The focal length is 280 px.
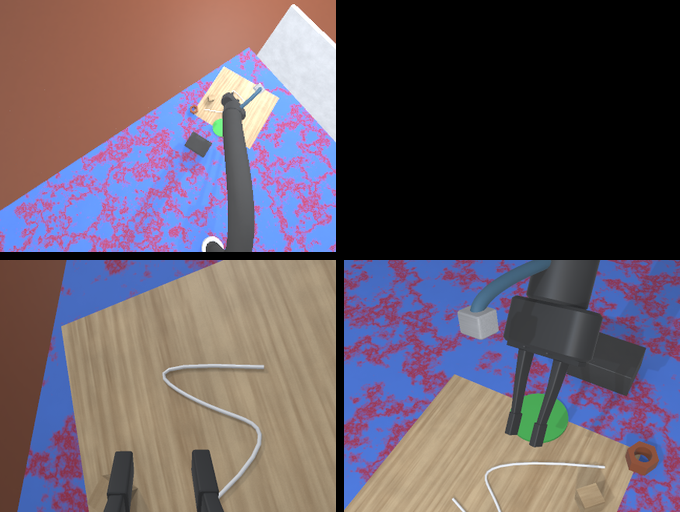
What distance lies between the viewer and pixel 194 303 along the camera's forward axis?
0.950 ft

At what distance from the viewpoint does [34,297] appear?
116.8 centimetres

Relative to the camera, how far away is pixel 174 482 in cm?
26.1

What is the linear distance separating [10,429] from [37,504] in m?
0.903

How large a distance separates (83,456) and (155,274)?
209 millimetres

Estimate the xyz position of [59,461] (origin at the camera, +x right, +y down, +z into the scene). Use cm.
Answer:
(-11.6, 8.0, 30.2)

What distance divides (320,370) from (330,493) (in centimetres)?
10.0

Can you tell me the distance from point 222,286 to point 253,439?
0.498ft

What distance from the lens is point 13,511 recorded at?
1004mm

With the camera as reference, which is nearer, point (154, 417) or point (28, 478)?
point (154, 417)

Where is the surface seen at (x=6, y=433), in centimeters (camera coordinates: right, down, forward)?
(-61.7, 18.2, 107.8)

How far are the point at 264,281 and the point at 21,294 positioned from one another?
1.197 metres

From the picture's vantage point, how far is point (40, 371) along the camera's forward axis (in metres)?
1.086

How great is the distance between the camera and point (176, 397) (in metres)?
0.276

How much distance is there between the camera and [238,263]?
0.284 metres

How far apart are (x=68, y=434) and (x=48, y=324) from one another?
3.085ft

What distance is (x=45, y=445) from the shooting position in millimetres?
310

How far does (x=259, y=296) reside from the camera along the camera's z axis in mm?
271

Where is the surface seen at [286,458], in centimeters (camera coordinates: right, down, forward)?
(9.9, 6.1, 23.8)
